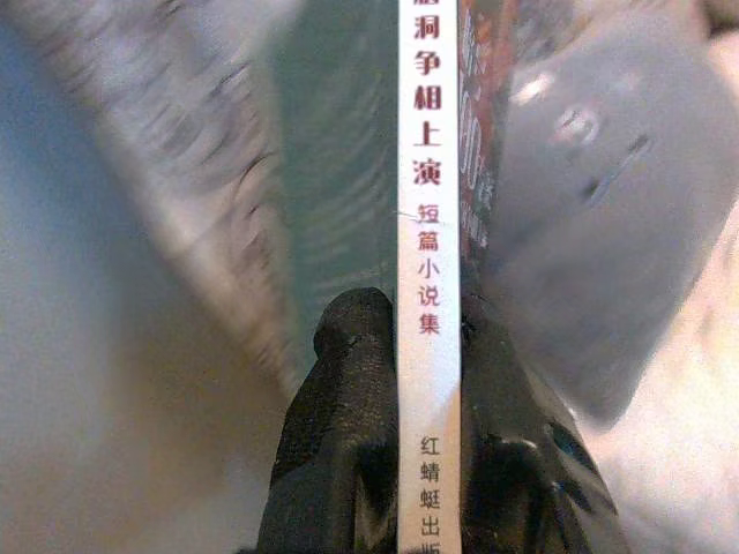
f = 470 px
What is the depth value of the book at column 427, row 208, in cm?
6.9 centimeters.

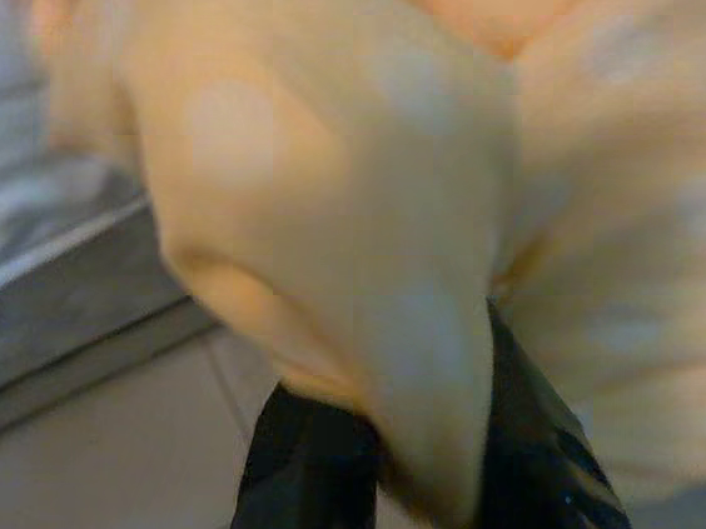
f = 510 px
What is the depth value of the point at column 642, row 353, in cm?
9.3 centimeters.

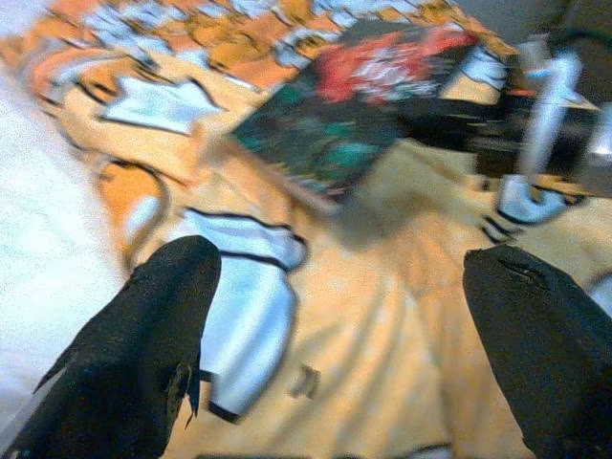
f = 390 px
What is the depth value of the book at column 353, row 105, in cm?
34.0 centimeters.

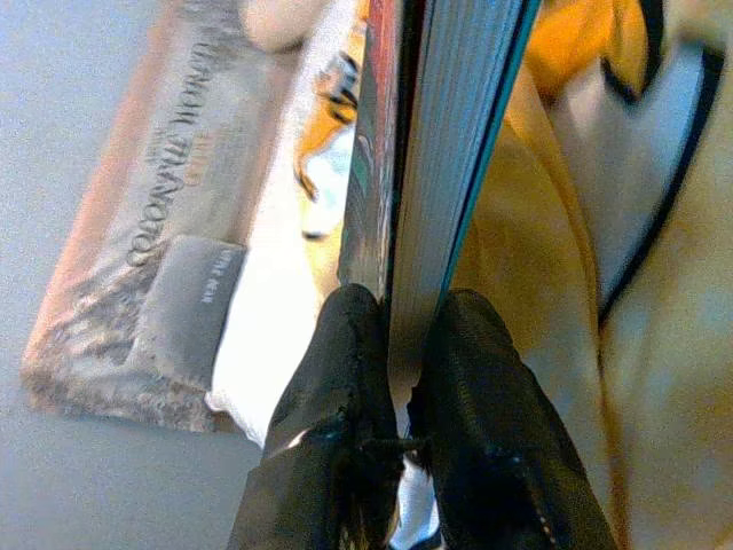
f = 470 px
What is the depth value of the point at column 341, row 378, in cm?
6.6 centimeters.

